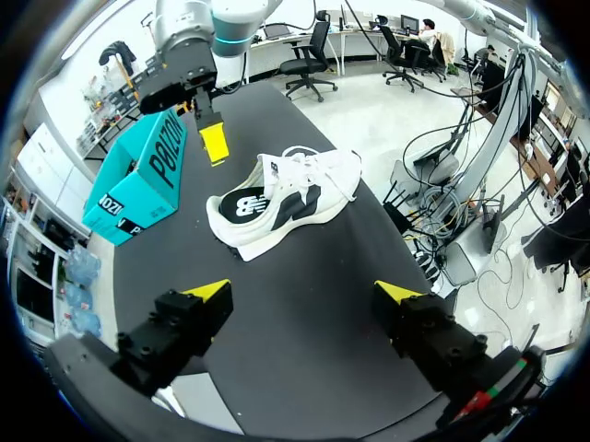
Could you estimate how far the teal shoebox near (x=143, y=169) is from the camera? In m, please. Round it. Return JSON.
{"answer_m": 0.30}
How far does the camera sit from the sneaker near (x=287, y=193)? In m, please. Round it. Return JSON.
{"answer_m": 0.28}
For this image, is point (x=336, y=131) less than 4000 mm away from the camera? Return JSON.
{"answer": true}
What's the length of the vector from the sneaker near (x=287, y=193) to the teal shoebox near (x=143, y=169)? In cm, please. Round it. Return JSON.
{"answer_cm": 31}
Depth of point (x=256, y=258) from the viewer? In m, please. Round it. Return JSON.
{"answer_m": 0.33}
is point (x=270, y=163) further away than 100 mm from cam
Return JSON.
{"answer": true}
